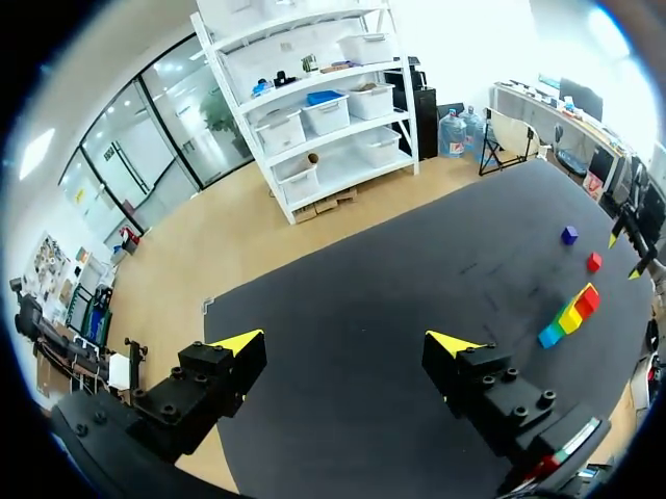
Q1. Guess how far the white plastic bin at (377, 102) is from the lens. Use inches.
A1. 46.5

